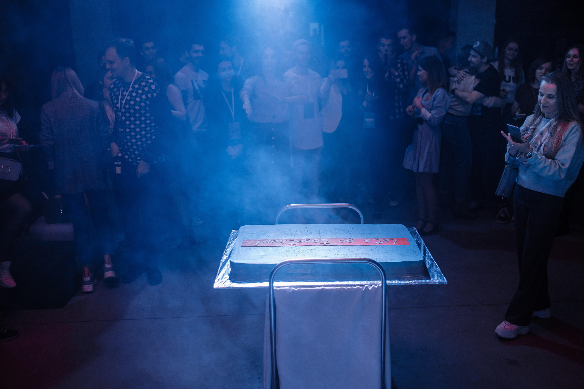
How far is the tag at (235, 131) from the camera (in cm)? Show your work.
Endpoints: (233, 122), (235, 139)
True span ≈ 16.4 cm
Span in pixels = √((235 − 233)² + (139 − 122)²) = 17 px
Focal length ≈ 570 px
Depth = focal length × true span / span in pixels = 570 × 16.4 / 17 = 549.9 cm
